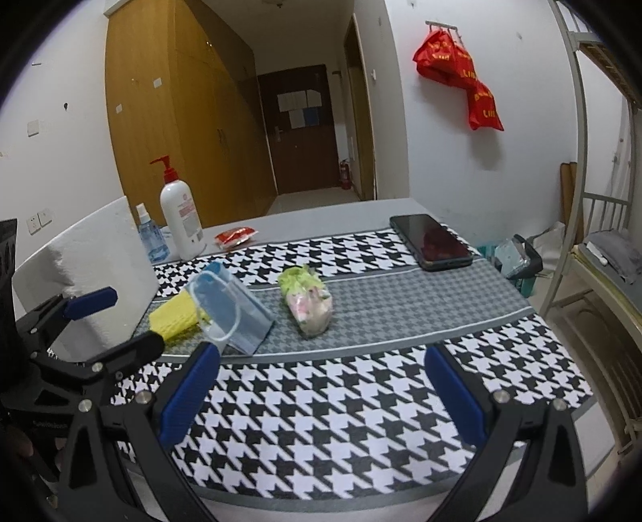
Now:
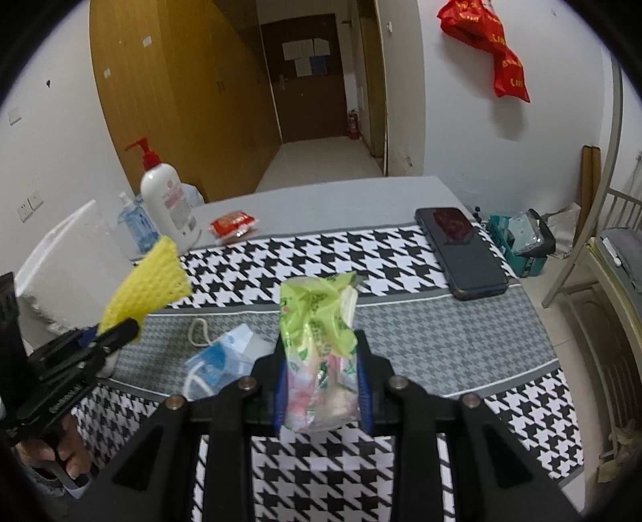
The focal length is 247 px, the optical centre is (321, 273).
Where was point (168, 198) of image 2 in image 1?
[182, 208]
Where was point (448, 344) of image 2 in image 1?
[420, 300]
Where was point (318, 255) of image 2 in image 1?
[307, 252]
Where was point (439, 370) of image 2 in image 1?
[414, 317]
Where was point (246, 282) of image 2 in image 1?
[246, 273]
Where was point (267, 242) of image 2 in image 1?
[264, 247]
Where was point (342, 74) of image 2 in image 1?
[333, 124]
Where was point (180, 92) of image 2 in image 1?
[185, 135]
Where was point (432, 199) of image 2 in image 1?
[406, 211]
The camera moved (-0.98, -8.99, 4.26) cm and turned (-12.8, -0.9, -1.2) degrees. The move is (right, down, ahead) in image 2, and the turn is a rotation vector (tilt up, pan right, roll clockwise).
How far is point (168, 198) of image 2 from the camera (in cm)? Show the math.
Same point in image 1: (182, 208)
Lens distortion: too large to triangulate
Estimated depth ≈ 30.1 cm
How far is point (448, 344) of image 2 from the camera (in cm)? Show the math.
Same point in image 1: (420, 300)
Lens distortion: too large to triangulate
Estimated depth ≈ 19.9 cm
